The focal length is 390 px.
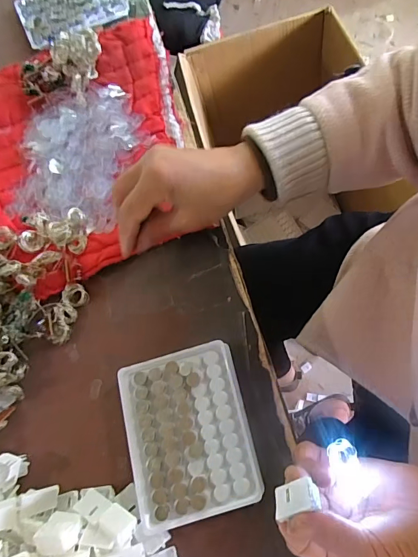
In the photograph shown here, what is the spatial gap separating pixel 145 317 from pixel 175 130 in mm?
213

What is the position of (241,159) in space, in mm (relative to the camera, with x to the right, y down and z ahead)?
(33, -102, 337)

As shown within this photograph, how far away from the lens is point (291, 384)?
83.8 cm

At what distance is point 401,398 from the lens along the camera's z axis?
1.143 ft

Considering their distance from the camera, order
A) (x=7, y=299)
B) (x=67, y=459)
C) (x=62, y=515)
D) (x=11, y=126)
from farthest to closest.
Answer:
(x=11, y=126)
(x=7, y=299)
(x=67, y=459)
(x=62, y=515)

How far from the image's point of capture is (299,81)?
87.9 cm

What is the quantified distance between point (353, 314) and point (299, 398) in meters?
0.659

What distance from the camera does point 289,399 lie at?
999 millimetres

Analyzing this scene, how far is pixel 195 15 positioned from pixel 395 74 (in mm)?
651

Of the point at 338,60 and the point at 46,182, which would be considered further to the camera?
the point at 338,60

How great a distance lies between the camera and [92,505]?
32.9 centimetres

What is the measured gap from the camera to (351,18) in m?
1.360

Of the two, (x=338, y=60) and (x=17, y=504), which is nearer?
(x=17, y=504)

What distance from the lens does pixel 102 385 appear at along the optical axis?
37.7 cm

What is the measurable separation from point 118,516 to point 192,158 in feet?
0.949

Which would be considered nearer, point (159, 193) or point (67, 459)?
point (159, 193)

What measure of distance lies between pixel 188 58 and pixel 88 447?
731 mm

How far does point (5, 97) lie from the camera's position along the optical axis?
0.498 m

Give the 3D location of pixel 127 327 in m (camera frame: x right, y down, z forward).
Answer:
(-0.071, 0.048, 0.391)

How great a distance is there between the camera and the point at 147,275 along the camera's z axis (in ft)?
1.340

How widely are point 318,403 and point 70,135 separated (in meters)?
0.658

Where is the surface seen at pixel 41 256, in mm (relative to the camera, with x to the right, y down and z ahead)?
(-157, -21, 419)

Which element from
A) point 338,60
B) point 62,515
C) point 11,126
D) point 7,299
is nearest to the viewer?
point 62,515
